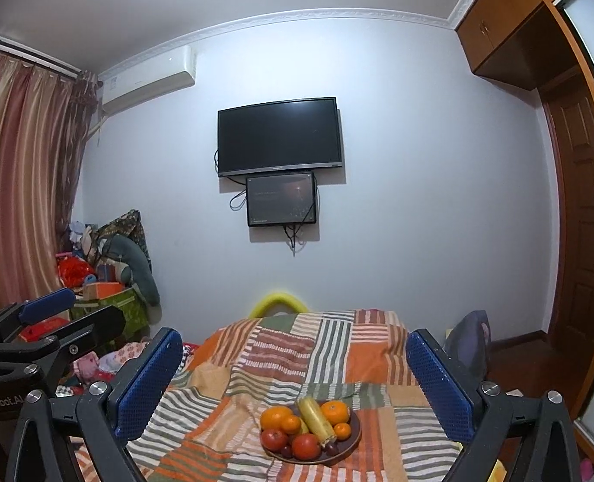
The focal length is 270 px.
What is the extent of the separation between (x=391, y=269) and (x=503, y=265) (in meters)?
0.867

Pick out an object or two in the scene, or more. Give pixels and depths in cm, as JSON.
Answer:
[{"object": "corn cob", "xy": [315, 418], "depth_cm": 40.1}]

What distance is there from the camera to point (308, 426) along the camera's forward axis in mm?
402

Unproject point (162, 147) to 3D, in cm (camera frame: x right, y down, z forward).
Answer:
(-93.5, -67.2, 162.2)

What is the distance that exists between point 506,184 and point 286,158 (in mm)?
1502

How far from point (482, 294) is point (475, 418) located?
1865 millimetres

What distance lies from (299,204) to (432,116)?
1050 millimetres

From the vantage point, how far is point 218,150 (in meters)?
1.508

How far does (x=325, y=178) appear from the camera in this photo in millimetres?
1529

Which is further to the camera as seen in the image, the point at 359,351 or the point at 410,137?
the point at 410,137

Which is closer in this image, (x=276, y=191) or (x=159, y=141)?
(x=276, y=191)

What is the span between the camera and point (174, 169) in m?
1.622

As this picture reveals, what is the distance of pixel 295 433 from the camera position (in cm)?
38.2

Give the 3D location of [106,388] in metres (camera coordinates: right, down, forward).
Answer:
(-0.068, 0.051, 0.066)

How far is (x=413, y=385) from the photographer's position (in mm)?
565

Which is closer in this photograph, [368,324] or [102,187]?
[368,324]

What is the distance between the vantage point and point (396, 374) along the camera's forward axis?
595 mm

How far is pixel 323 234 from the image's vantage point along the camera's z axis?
1.552m
